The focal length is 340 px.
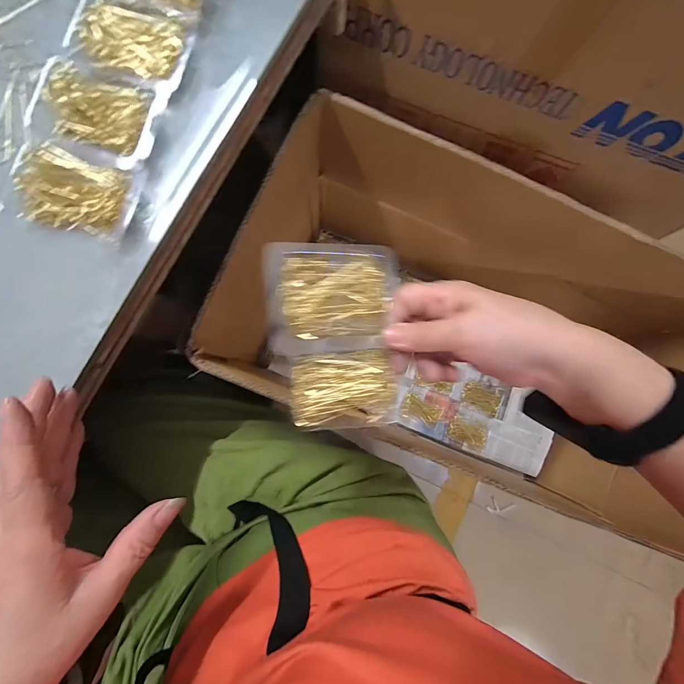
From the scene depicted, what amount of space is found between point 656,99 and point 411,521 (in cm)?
54.9

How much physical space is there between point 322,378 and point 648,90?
468 mm

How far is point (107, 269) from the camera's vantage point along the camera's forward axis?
10.57 inches

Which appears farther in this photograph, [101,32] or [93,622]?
[101,32]

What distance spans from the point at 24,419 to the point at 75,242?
5.90 inches

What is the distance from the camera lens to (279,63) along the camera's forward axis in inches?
12.36

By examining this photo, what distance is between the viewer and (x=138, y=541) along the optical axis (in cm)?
19.3

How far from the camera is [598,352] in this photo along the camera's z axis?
7.62 inches

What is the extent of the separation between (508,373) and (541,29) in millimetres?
354

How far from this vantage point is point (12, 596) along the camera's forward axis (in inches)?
6.50

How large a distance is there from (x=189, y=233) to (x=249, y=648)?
342mm

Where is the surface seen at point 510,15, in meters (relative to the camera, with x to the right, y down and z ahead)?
(0.166, -0.319, 0.338)

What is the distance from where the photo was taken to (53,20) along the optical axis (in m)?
0.289

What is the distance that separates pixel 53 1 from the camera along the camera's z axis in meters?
0.291

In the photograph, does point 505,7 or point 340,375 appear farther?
point 505,7

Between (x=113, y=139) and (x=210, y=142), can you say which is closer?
(x=113, y=139)

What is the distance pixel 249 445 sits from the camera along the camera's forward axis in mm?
403

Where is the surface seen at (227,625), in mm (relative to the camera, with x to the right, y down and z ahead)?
(-97, 241, 282)

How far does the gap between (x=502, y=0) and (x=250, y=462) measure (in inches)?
21.29

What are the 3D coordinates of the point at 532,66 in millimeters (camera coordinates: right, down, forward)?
(208, -298, 371)

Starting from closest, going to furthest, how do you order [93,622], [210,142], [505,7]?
[93,622]
[210,142]
[505,7]

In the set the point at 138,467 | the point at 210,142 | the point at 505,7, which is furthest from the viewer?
the point at 138,467

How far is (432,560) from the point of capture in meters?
0.338
